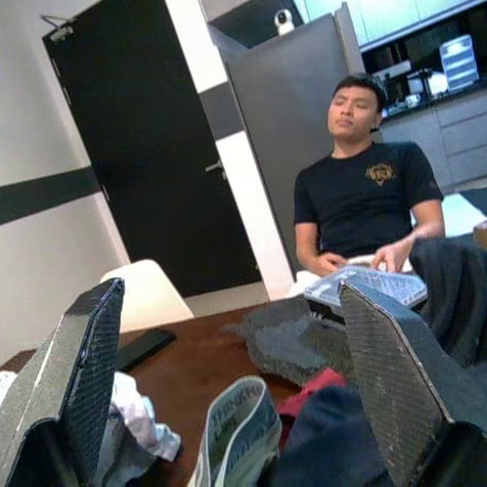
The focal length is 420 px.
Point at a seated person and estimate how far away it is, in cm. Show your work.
Location: (366, 207)
Edge pixels: (296, 178), (432, 169)
Size in pixels = √((432 − 296)² + (178 − 169)²) = 136 px
Physical size ≈ 39.9 cm
Depth = focal length × physical size / size in pixels = 420 × 39.9 / 136 = 123.2 cm
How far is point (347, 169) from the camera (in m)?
1.275
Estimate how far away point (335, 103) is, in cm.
129.2
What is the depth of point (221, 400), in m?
0.254
